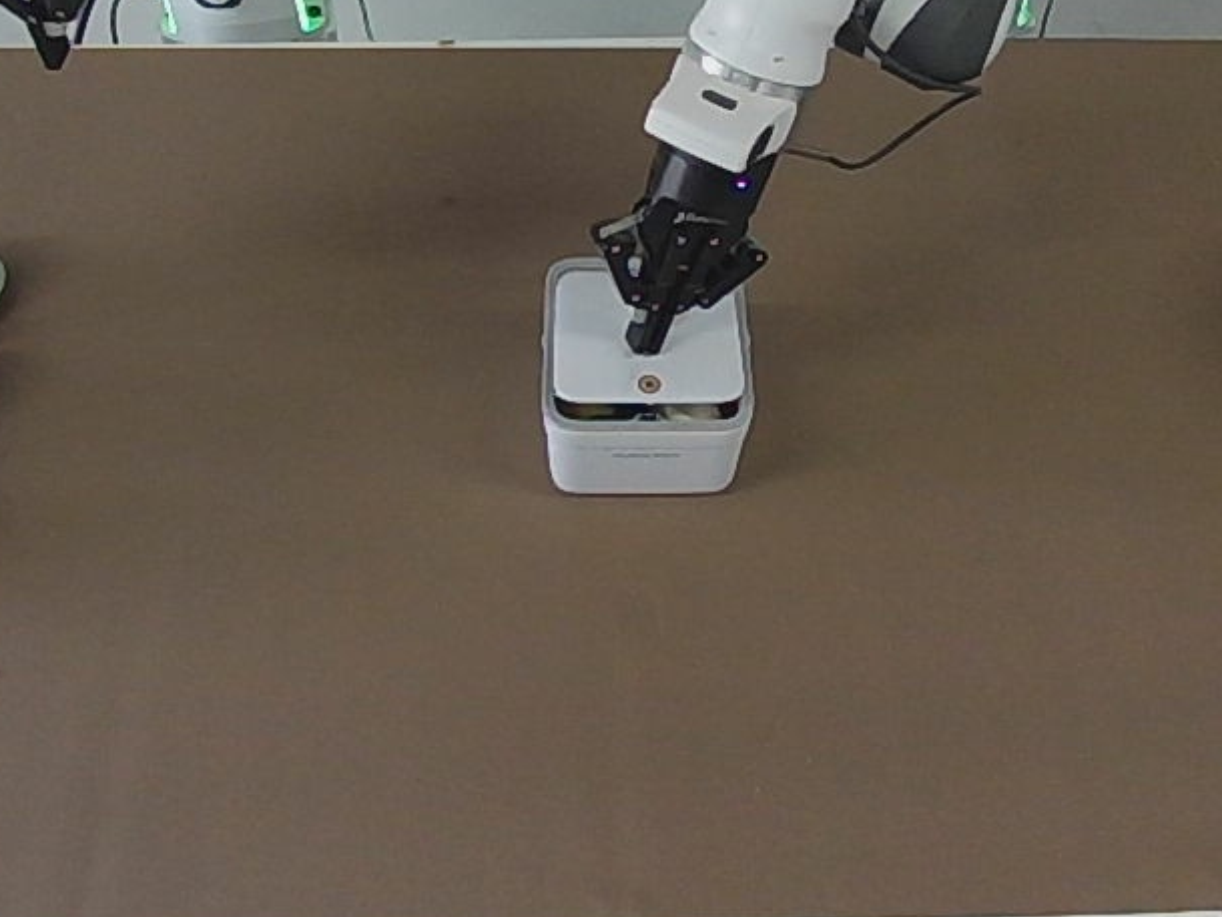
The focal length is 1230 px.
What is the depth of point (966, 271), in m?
1.090
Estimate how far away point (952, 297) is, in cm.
107.2
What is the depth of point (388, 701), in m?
0.859
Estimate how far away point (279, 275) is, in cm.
107.2
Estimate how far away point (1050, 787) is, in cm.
83.3
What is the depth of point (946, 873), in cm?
80.2
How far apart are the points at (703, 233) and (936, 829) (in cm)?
42.5
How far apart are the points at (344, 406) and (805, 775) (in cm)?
44.9
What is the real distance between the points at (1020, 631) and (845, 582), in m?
0.129
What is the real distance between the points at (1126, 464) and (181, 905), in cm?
75.1
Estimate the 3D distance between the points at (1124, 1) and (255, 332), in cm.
164.1
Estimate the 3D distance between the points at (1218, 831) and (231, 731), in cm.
66.8
